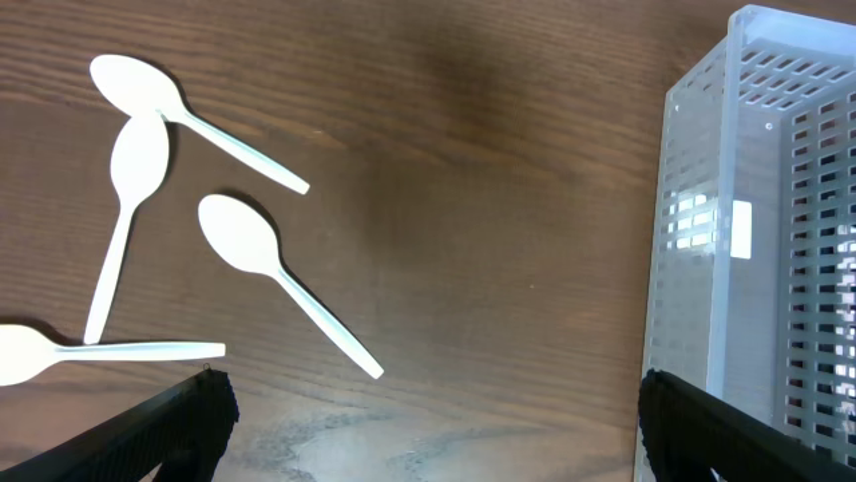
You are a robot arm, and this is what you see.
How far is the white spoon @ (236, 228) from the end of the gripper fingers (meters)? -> about 0.250 meters
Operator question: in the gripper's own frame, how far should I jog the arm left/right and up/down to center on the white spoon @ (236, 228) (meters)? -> left: 0.136 meters, then down: 0.052 meters
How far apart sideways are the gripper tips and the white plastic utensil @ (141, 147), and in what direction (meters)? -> left: 0.202 meters
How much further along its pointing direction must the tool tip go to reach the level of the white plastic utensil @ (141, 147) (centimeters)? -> about 22.6 centimeters
